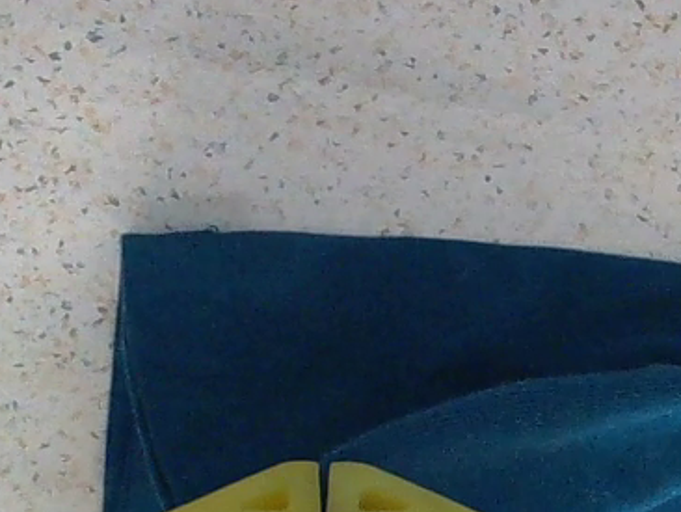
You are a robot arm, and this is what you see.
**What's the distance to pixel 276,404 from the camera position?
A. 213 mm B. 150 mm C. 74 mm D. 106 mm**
A.

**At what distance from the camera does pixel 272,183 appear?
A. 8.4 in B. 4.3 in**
A.

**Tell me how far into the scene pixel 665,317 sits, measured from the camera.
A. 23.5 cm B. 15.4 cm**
A.

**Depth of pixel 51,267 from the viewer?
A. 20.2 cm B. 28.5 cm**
A.

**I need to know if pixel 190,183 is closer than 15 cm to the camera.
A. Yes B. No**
B.

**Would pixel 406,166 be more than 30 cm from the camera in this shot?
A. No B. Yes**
A.

